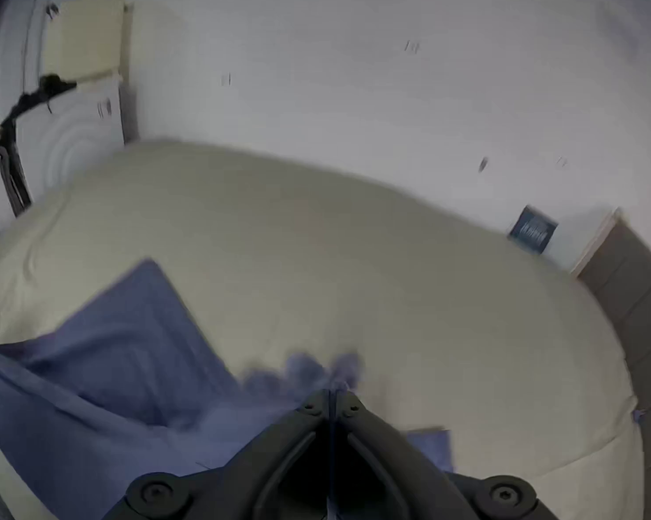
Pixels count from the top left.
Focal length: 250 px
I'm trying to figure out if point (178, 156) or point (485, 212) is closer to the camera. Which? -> Point (485, 212).
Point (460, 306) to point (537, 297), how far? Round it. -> 36 centimetres.
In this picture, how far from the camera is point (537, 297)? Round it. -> 56 centimetres.
